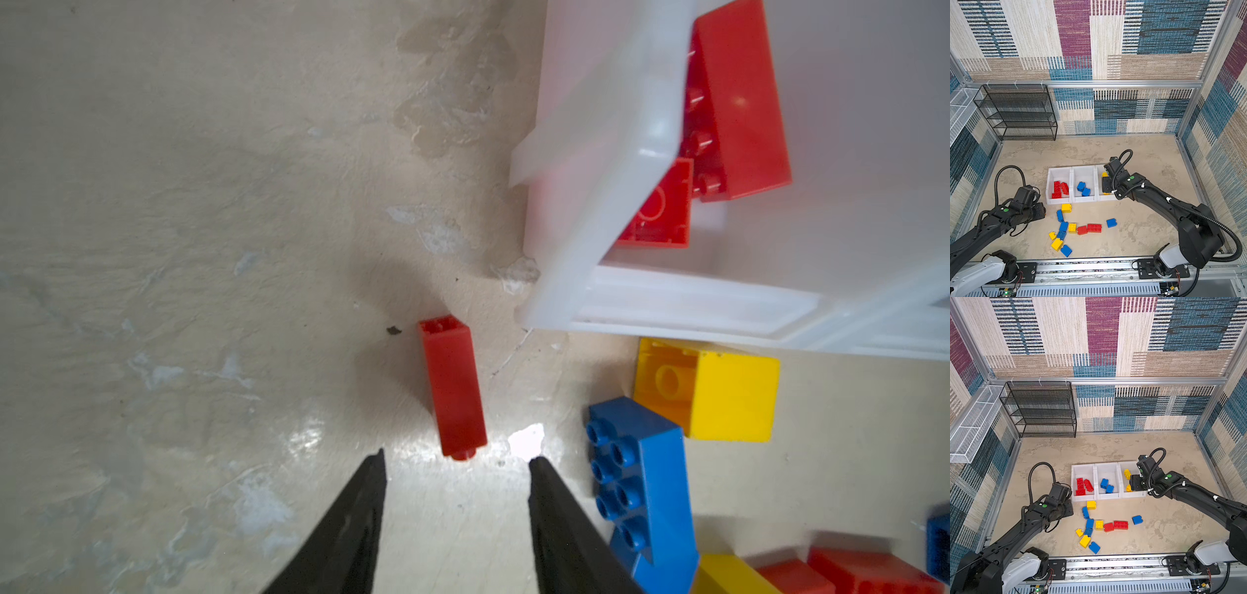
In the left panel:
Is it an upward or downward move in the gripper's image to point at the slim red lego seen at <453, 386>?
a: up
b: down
a
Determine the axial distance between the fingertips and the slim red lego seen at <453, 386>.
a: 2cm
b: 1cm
a
